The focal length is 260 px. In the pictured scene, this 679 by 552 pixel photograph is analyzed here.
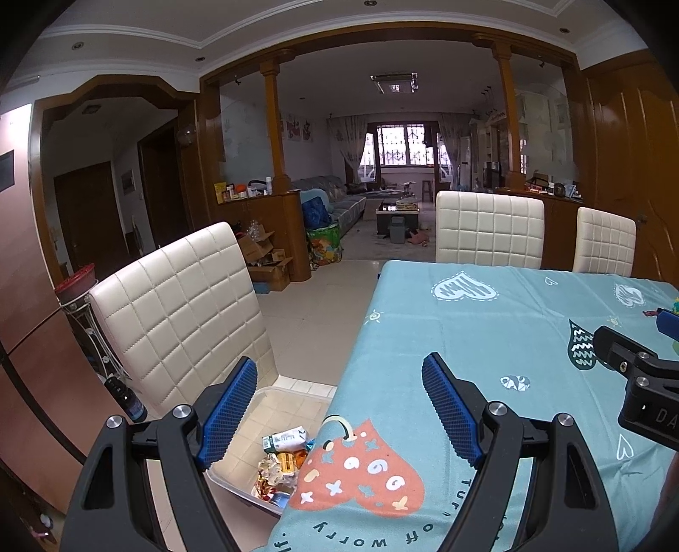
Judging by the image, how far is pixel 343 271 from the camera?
265.7 cm

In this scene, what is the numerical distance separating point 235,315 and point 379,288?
0.360 meters

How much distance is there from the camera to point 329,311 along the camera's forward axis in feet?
6.571

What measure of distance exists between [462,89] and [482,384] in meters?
4.741

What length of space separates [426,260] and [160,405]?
2.745 metres

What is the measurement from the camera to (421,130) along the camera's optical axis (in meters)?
4.805

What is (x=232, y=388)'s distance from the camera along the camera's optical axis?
89 mm

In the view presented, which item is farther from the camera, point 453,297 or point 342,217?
point 342,217

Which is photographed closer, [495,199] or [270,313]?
[495,199]

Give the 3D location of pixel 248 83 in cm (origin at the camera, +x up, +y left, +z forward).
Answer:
(246.5, 109.1, 226.7)

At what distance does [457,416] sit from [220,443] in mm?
82

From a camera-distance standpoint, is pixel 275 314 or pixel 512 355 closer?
pixel 512 355

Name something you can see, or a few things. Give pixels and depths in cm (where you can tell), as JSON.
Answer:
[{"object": "clear plastic bin", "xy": [286, 412]}, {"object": "cream chair", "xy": [182, 305], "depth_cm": 47.1}]

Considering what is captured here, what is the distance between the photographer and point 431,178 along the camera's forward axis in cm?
512.8

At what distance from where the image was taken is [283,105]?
135.13 inches

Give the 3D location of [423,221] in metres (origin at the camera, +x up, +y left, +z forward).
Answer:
(1.115, -1.402, 4.114)

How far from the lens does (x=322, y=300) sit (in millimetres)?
2150

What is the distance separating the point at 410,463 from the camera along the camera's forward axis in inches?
9.30
